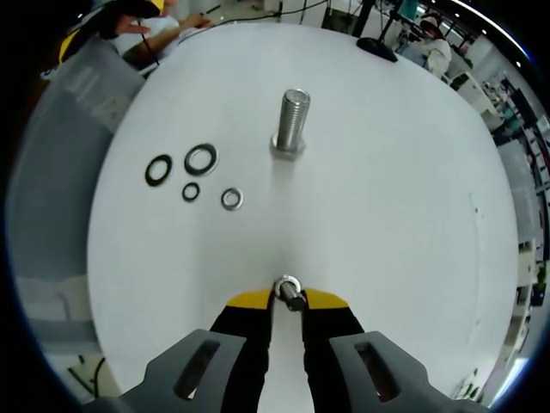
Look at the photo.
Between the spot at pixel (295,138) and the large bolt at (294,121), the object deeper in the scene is the spot at pixel (295,138).
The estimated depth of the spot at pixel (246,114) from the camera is 175 millimetres.
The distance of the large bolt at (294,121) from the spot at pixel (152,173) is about 146 millimetres.
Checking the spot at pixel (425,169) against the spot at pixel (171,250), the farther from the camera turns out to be the spot at pixel (425,169).
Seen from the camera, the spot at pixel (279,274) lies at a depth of 138 millimetres.
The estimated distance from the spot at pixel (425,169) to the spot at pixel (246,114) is 235 millimetres.
